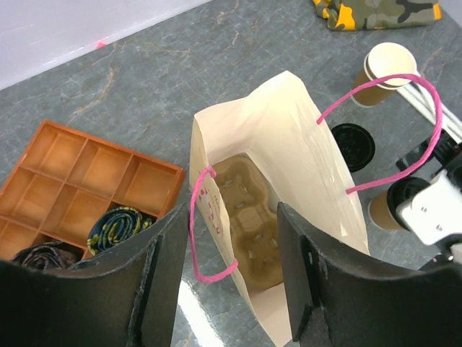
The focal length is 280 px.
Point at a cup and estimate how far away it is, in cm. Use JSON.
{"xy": [388, 58], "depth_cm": 50.2}
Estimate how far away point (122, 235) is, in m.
0.438
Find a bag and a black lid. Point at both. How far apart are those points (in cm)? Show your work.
Bag: pixel (275, 126), depth ≈ 35.7 cm
Black lid: pixel (355, 141), depth ≈ 53.9 cm
Gap in the image plane ≈ 18.0 cm
Depth gap = 53.9 - 35.7 = 18.2 cm
Distance = sqrt(gap in the image plane^2 + depth gap^2) = sqrt(18.0^2 + 18.2^2) = 25.6 cm
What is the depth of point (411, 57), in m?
0.502
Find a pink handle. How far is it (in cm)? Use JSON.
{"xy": [358, 188], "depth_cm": 26.4}
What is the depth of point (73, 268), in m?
0.070
